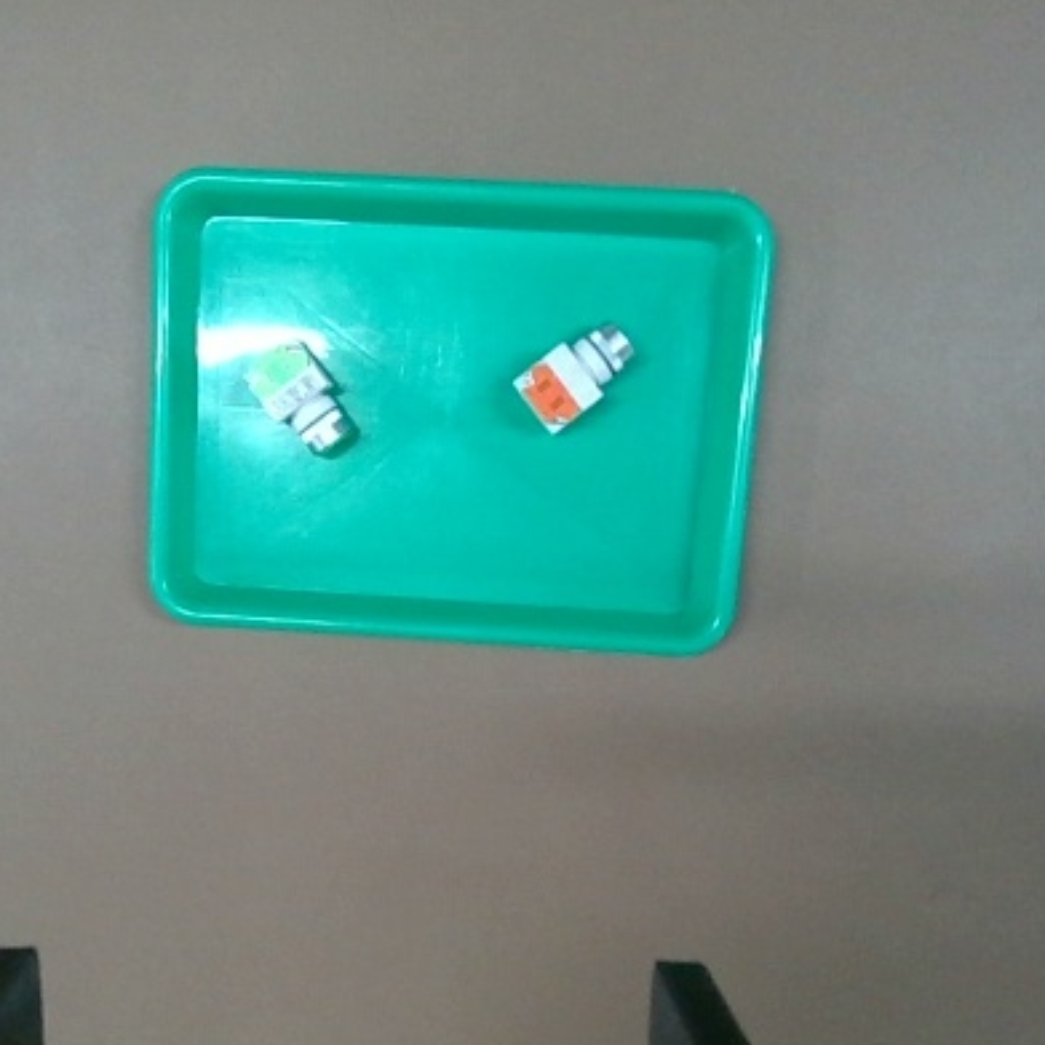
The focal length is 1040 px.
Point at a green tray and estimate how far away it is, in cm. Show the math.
Pixel: (461, 541)
Edges: (152, 395), (755, 427)
Apparent size = √((755 - 152)² + (427 - 395)²) = 604 px
True size ≈ 33.9 cm
Distance = focal length × true size / apparent size = 1040 × 33.9 / 604 = 58.4 cm
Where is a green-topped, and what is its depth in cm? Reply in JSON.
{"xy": [300, 396], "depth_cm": 57.5}
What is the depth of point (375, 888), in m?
0.653
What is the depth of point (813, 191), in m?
0.570
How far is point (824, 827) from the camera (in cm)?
63.3
